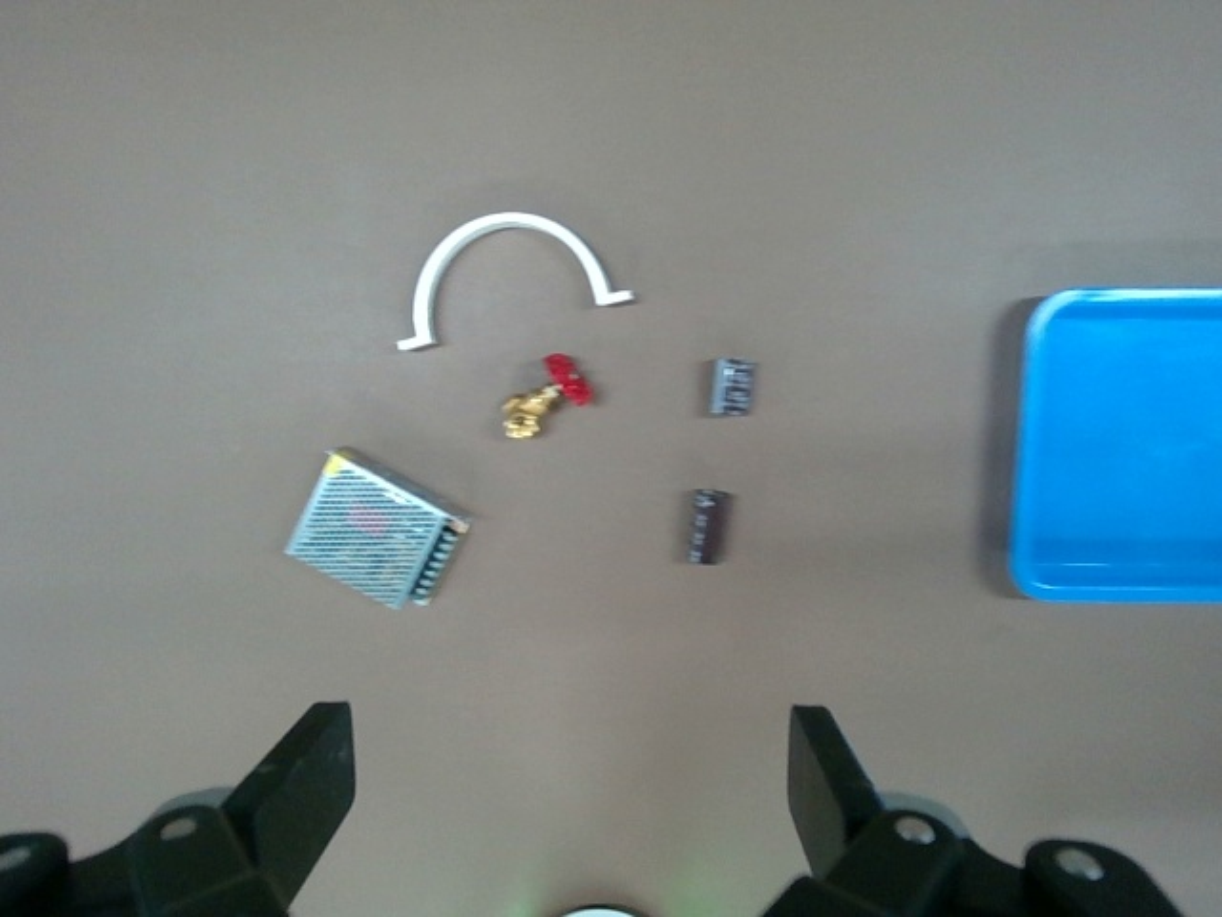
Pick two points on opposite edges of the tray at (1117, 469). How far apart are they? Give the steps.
Physical size ≈ 26.3 cm
Edges: (1116, 289), (1116, 600)
Size in the image = 600 − 289 = 311 px
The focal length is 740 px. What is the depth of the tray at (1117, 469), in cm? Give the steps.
Depth = focal length × physical size ÷ size in the image = 740 × 26.3 ÷ 311 = 62.6 cm
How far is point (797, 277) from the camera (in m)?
0.631
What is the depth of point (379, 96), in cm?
61.7
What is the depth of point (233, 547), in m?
0.675
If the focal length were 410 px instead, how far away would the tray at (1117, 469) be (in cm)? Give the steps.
Depth = focal length × physical size ÷ size in the image = 410 × 26.3 ÷ 311 = 34.7 cm
